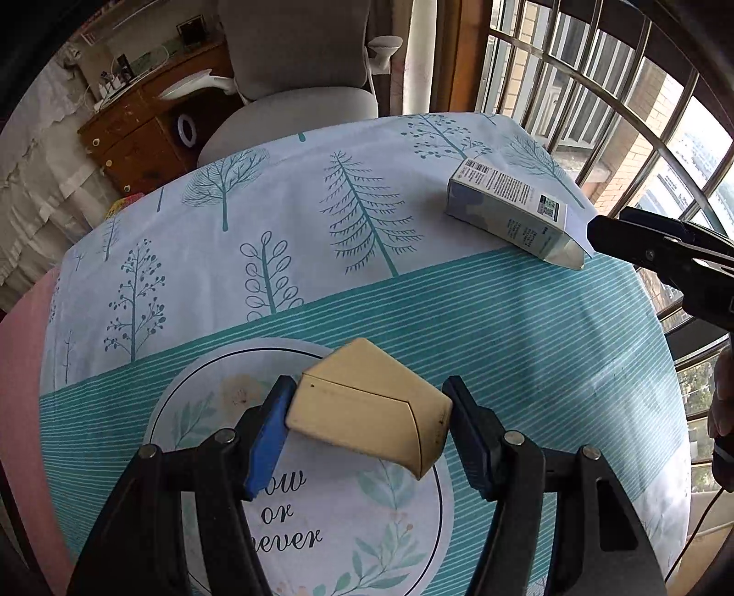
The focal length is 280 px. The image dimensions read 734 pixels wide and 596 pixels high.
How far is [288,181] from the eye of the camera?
0.221 m

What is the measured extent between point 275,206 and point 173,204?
0.127 meters

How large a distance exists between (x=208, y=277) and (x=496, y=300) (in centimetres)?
20.0

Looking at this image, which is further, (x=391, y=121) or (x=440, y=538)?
(x=391, y=121)

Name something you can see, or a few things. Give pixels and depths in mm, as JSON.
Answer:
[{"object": "tan box", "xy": [367, 412], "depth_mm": 96}, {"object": "worktop", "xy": [505, 329], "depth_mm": 159}]

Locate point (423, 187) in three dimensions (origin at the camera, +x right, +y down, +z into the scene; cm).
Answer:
(4.6, -9.9, 21.0)

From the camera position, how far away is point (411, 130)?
246 mm

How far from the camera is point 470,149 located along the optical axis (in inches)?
9.21

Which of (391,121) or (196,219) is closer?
(196,219)

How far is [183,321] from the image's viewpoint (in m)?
0.172

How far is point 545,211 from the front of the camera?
15.1cm

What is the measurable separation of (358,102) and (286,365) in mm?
754

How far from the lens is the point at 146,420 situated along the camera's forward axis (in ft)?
0.468

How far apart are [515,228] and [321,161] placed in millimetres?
174

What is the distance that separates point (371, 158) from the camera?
0.227 m

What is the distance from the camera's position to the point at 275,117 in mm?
602

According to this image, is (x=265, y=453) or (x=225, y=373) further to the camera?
(x=225, y=373)

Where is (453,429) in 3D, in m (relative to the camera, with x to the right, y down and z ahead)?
(0.033, 0.045, 0.097)
